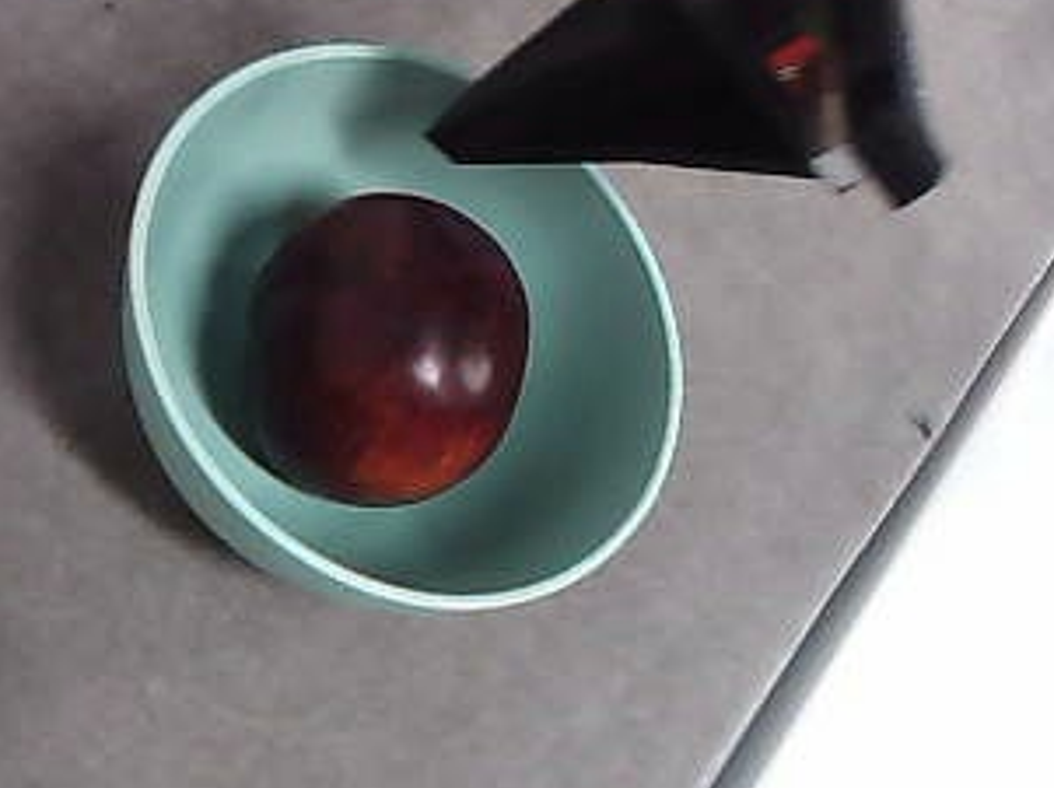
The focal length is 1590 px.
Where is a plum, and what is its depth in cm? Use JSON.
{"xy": [390, 309], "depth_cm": 31.0}
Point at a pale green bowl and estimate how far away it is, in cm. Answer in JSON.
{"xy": [302, 127], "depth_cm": 34.0}
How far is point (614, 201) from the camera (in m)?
0.349
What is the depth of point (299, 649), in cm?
34.7
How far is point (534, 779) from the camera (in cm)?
36.7
